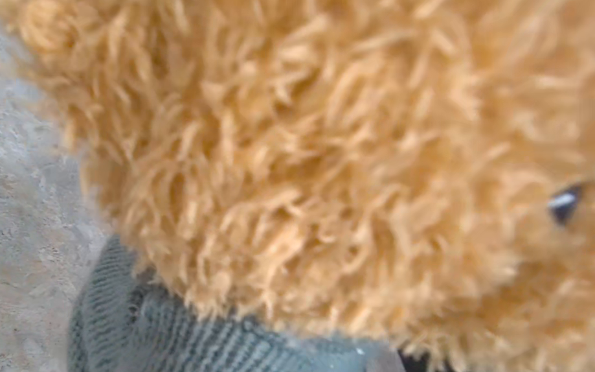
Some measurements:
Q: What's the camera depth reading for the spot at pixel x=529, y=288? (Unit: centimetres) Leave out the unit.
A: 8.0
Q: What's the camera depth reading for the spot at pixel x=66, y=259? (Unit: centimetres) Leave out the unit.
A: 28.2
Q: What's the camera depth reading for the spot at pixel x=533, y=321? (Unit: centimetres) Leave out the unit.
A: 8.1
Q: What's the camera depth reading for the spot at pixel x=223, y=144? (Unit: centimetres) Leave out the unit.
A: 5.9
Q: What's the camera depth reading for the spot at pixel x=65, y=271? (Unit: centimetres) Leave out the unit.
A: 27.8
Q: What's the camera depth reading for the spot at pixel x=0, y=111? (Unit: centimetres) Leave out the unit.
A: 29.8
